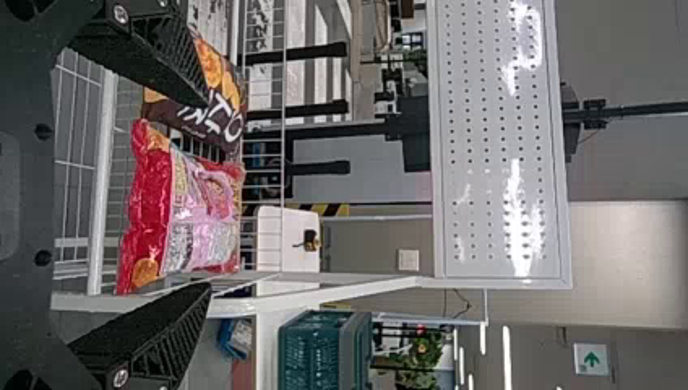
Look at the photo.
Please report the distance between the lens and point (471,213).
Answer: Depth: 0.53 m.
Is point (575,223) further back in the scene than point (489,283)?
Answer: Yes.
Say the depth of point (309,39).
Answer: Close to 4.05 m.
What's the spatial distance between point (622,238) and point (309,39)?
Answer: 3.53 m
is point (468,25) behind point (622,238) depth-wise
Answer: No.
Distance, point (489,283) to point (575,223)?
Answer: Approximately 1.80 m.
